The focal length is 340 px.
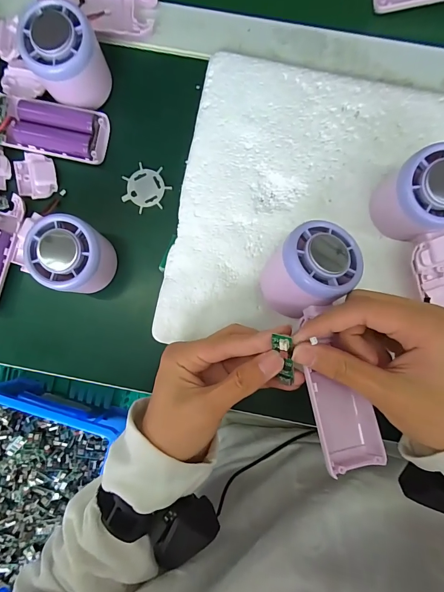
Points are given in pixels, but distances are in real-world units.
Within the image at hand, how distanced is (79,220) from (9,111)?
0.128 m

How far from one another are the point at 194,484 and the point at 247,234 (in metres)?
0.206

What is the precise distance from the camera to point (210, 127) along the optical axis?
0.298 m

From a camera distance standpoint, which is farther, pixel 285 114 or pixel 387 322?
pixel 285 114

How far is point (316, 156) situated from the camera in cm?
29.7

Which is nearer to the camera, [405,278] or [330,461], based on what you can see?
[330,461]

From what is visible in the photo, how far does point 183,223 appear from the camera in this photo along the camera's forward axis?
295 millimetres

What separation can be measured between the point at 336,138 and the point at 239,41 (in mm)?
119

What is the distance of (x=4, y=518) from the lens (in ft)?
1.661

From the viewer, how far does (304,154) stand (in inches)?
11.71

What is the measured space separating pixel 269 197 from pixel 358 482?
0.900ft

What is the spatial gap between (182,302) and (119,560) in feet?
0.685

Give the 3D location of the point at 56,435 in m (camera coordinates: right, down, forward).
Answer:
(-0.271, 0.230, 0.533)

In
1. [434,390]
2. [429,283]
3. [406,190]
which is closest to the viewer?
[434,390]

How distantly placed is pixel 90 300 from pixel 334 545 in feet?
0.948

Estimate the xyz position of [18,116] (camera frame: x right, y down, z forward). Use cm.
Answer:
(-17.0, -14.9, 29.1)

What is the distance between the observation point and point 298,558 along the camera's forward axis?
225 mm

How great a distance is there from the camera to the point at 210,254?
0.293 m

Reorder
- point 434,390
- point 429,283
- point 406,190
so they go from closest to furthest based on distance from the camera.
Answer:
1. point 434,390
2. point 406,190
3. point 429,283

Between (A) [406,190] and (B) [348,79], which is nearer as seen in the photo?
(A) [406,190]

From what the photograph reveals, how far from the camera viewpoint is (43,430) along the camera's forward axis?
52.8 centimetres

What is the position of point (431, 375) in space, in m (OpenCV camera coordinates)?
(0.121, 0.047, 0.199)

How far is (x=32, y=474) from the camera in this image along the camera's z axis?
51.8cm
